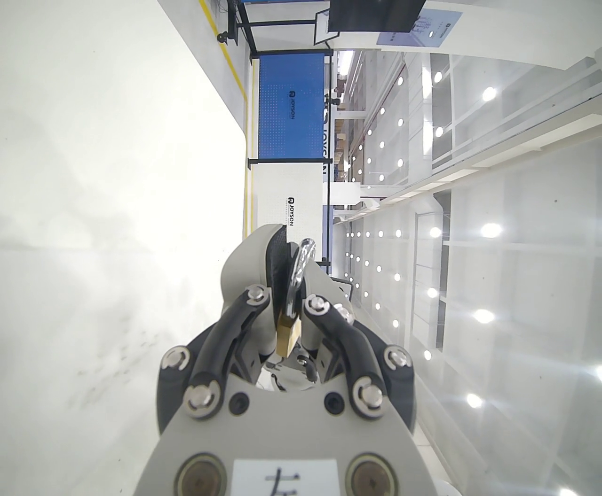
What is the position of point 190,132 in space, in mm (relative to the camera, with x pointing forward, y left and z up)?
(337, 156, 178)

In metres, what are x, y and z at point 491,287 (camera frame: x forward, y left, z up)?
(5.802, -5.367, -1.057)

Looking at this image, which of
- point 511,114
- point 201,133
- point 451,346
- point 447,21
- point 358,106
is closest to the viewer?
point 201,133

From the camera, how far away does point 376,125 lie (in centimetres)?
868.2

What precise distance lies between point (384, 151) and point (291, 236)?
703.5 centimetres

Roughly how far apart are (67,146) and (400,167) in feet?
29.147

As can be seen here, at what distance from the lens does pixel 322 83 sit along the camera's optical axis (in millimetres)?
3007

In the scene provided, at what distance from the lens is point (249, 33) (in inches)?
103.32

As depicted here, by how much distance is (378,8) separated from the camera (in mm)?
1895

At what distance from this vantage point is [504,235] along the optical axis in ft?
18.264

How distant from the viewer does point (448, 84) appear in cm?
601.0

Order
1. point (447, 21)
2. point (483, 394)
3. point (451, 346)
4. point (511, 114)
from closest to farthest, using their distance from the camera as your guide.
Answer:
point (447, 21), point (511, 114), point (483, 394), point (451, 346)

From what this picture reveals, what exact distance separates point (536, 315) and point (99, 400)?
7414mm

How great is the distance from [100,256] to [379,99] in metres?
10.013

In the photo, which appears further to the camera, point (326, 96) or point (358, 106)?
point (358, 106)

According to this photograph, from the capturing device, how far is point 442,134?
632.3 cm

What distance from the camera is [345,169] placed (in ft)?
30.415

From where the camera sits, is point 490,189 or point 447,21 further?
point 490,189

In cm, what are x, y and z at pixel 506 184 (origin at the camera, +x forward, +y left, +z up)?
(554.1, -559.9, 166.9)

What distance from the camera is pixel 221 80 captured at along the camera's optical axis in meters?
2.067

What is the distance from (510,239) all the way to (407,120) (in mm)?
4689

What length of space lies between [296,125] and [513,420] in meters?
8.140

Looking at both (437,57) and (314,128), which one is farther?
(437,57)
